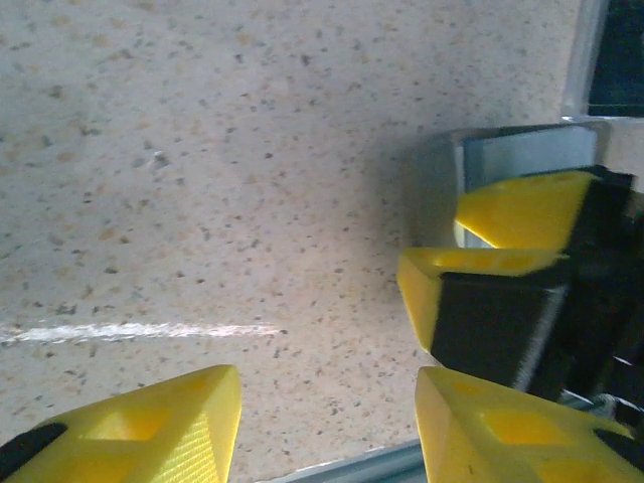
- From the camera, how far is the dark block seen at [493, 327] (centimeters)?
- 12.7 cm
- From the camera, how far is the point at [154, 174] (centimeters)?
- 13.0 cm
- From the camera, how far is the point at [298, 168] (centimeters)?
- 16.2 cm
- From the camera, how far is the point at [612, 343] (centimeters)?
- 11.4 cm
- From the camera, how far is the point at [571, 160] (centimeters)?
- 22.8 cm
